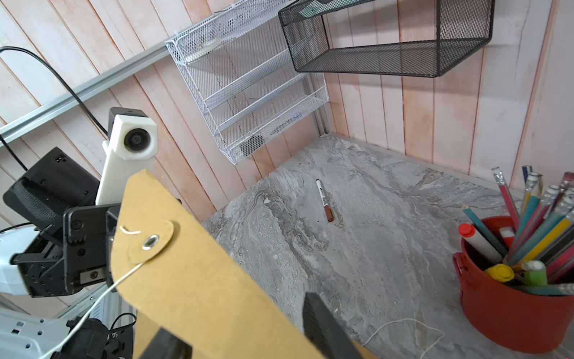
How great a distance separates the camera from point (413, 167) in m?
0.605

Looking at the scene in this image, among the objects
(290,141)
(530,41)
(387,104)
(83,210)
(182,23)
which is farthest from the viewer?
(290,141)

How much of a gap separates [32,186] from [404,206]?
0.582 meters

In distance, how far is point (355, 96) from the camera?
0.716m

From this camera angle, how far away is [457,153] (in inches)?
22.61

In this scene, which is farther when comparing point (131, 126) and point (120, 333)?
point (120, 333)

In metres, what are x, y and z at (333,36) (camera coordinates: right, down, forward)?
(0.115, -0.347, 0.640)

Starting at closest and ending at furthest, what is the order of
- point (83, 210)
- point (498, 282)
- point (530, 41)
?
point (83, 210), point (498, 282), point (530, 41)

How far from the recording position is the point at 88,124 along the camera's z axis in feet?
1.669

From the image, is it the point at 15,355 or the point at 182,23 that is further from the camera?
the point at 182,23

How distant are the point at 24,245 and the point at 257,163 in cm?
59.1

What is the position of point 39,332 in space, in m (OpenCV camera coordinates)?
(-0.366, 0.212, 0.314)

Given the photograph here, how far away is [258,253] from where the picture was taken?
563mm

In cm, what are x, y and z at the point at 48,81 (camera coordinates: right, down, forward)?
(-51.4, -19.7, 44.4)

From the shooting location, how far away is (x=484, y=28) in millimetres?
374

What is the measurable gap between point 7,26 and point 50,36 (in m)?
0.067

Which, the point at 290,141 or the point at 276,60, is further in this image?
the point at 290,141

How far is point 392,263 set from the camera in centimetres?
45.7

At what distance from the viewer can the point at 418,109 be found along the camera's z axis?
0.593m

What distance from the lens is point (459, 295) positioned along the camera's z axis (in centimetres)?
39.6

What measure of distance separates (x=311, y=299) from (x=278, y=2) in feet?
2.151

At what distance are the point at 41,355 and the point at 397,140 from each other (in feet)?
2.630

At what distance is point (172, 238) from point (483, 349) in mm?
413
